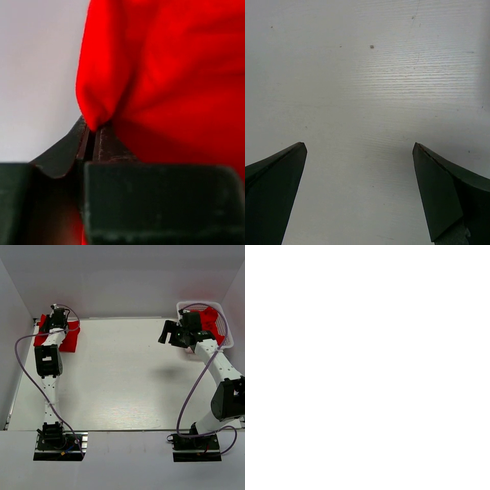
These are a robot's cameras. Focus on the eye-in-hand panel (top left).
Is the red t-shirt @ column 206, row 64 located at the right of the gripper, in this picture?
Yes

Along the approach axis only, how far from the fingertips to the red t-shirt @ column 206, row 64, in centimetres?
Roughly 1.6 cm

